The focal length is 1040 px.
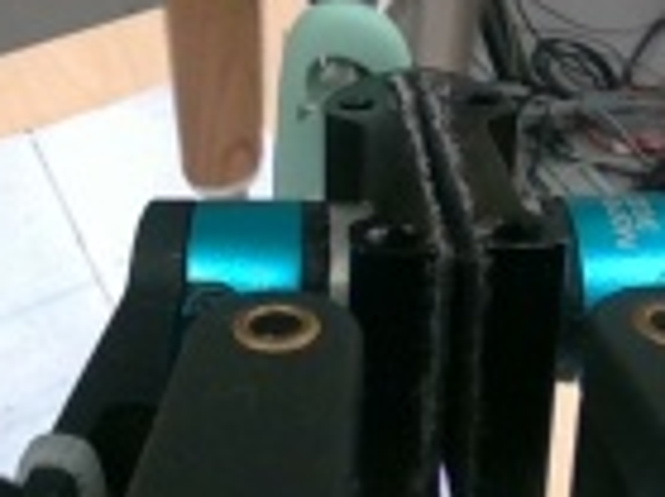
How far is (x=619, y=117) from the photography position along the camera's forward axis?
1.54 m

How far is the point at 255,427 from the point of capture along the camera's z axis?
6.2 centimetres

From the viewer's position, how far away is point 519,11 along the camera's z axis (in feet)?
5.76

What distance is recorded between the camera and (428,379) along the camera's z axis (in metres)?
0.09

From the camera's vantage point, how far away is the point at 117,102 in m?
0.66

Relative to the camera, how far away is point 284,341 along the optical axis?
7.0 cm

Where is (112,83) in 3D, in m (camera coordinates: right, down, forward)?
(-0.148, -0.111, 0.688)

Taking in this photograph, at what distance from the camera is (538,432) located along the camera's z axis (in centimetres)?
8.8

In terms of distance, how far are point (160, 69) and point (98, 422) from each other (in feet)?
2.11

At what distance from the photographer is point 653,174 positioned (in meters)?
1.47

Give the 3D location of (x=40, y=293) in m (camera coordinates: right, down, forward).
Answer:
(-0.157, 0.023, 0.560)

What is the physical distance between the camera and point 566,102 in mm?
1493

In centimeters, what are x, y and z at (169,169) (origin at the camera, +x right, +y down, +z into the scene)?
(-9.8, -4.8, 62.1)
